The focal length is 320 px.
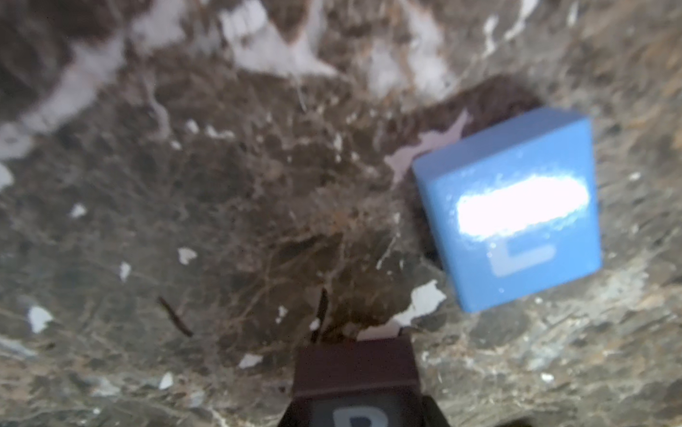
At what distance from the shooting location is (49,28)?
0.066m

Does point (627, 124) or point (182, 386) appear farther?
point (182, 386)

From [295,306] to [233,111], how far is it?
4.6 centimetres

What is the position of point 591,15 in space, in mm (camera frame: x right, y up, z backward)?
(48, 35, -61)

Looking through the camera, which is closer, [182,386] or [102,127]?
[102,127]

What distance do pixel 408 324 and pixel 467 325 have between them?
0.63 inches

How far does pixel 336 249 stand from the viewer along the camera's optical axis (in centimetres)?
7.9

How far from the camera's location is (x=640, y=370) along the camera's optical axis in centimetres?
8.8

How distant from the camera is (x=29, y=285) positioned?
0.086 meters

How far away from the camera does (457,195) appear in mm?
60

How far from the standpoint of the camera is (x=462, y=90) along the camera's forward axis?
66mm

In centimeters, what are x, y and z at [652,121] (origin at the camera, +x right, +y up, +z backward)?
(6.7, 1.8, -6.6)

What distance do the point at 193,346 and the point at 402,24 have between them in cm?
9.0

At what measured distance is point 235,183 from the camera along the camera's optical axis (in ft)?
0.245

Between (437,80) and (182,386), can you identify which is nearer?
(437,80)

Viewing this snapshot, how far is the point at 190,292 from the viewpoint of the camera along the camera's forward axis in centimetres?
8.4

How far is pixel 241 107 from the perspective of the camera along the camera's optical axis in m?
0.069

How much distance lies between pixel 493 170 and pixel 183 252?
0.235 ft

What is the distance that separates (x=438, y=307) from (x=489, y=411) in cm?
4.2

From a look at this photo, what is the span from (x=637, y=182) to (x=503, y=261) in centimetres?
3.9

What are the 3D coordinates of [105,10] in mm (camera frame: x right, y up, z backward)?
(-43, 35, -65)
